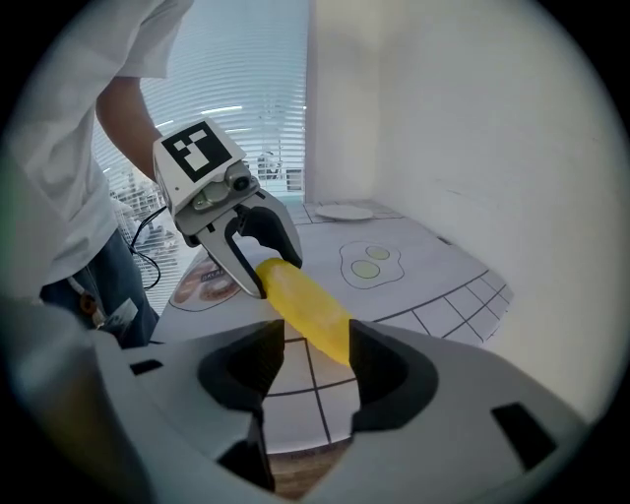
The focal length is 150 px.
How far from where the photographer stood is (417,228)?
1.234ft

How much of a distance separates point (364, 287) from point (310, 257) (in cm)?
11.1

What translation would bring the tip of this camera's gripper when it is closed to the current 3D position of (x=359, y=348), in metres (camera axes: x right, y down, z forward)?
(0.034, 0.007, -0.028)

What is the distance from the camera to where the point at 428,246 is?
294 mm

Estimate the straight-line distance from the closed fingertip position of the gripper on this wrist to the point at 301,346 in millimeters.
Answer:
55

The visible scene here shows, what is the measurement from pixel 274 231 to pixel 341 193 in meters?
0.49

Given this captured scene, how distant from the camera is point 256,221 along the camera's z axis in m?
0.18

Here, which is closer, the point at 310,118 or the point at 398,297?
the point at 398,297

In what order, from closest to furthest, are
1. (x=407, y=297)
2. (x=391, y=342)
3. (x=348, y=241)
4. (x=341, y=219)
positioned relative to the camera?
(x=391, y=342)
(x=407, y=297)
(x=348, y=241)
(x=341, y=219)

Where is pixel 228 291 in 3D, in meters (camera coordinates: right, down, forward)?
(-0.124, 0.062, 0.193)

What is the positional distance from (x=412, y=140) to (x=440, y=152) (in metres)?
0.12

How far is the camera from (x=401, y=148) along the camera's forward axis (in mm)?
418

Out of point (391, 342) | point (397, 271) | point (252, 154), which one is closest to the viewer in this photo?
point (391, 342)

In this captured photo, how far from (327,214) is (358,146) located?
35.4cm

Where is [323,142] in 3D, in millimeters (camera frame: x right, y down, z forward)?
(33, -403, 490)

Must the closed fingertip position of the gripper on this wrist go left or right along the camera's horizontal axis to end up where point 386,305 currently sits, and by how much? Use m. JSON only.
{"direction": "right", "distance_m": 0.099}

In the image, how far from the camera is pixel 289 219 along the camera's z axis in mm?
196

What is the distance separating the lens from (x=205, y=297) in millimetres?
180

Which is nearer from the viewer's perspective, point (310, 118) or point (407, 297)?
point (407, 297)

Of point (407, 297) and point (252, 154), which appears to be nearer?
point (407, 297)

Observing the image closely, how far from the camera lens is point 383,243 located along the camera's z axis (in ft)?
1.01

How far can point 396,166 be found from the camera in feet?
1.52

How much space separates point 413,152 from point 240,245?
22.43 inches

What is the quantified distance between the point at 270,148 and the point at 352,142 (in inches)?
13.18

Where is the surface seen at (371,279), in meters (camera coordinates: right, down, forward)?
(0.087, 0.046, 0.218)

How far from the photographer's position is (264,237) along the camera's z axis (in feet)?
0.68

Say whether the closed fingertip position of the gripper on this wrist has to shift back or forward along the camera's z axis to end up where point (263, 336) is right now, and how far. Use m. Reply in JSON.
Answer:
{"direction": "back", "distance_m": 0.036}
